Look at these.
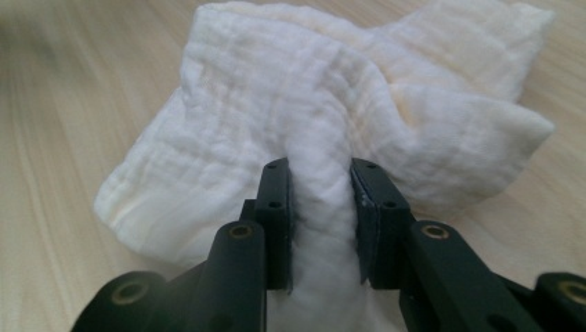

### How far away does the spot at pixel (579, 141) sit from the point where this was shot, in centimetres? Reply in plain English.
The spot at pixel (579, 141) appears at a camera distance of 11.1 cm.

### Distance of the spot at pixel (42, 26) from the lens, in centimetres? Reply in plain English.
The z-distance from the camera to the spot at pixel (42, 26) is 22.7 cm.

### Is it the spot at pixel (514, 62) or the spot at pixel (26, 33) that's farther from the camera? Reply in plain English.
Given the spot at pixel (514, 62) and the spot at pixel (26, 33), the farther one from the lens is the spot at pixel (26, 33).

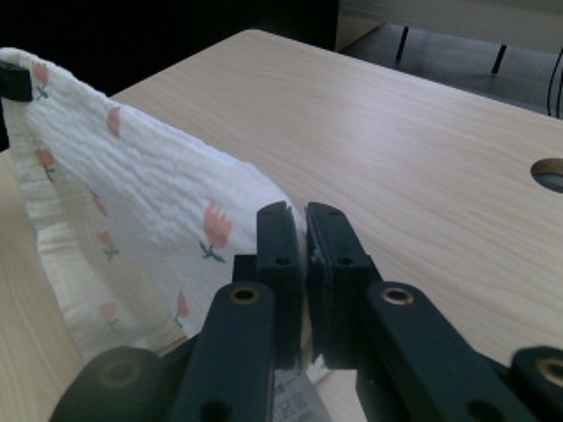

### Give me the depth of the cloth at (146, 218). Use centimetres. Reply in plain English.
Along the camera's viewing axis, the cloth at (146, 218) is 16.7 cm out.

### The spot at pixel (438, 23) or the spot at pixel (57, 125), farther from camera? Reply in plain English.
Between the spot at pixel (57, 125) and the spot at pixel (438, 23), the one that lies farther from the camera is the spot at pixel (438, 23).

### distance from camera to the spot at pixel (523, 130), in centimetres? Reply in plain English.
Measured from the camera, the spot at pixel (523, 130) is 40.5 cm away.

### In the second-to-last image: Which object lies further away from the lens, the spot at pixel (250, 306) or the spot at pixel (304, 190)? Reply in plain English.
Looking at the spot at pixel (250, 306) and the spot at pixel (304, 190), the one further back is the spot at pixel (304, 190).

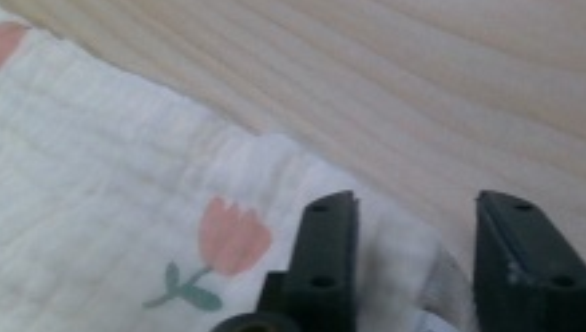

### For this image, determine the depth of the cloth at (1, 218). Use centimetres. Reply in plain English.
Along the camera's viewing axis, the cloth at (1, 218) is 14.5 cm out.

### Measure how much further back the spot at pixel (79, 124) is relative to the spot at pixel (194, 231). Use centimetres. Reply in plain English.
The camera's distance to the spot at pixel (79, 124) is greater than its distance to the spot at pixel (194, 231) by 2.4 cm.

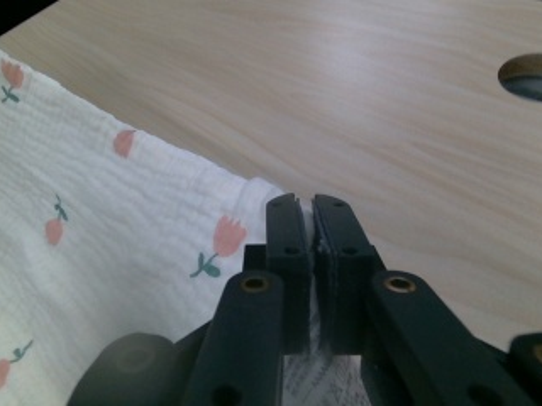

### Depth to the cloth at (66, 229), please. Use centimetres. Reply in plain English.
The distance from the camera to the cloth at (66, 229) comes out to 20.9 cm.

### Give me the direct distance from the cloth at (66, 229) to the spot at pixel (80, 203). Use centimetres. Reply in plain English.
The direct distance between the cloth at (66, 229) and the spot at pixel (80, 203) works out to 1.8 cm.

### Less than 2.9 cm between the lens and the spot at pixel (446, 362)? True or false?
false

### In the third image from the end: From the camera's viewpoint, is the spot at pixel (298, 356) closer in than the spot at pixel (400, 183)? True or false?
true

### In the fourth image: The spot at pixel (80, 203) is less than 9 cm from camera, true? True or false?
false

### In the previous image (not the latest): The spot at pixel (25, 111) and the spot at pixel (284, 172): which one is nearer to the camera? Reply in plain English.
The spot at pixel (25, 111) and the spot at pixel (284, 172) differ in depth, and the closer of them is the spot at pixel (284, 172).

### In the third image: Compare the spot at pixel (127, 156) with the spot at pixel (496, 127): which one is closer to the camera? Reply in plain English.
The spot at pixel (127, 156) and the spot at pixel (496, 127) differ in depth, and the closer of them is the spot at pixel (496, 127).

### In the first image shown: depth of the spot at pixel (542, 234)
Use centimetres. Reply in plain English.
The spot at pixel (542, 234) has a depth from the camera of 9.9 cm.

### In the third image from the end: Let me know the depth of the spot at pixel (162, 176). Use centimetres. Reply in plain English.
Seen from the camera, the spot at pixel (162, 176) lies at a depth of 15.6 cm.

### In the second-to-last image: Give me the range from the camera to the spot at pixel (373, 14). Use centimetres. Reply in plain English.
The camera sees the spot at pixel (373, 14) at a depth of 14.6 cm.

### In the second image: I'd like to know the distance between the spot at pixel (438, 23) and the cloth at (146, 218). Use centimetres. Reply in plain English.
The Euclidean distance from the spot at pixel (438, 23) to the cloth at (146, 218) measures 150.4 cm.

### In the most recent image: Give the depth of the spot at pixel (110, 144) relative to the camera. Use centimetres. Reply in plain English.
Looking through the camera, the spot at pixel (110, 144) is about 19.7 cm away.

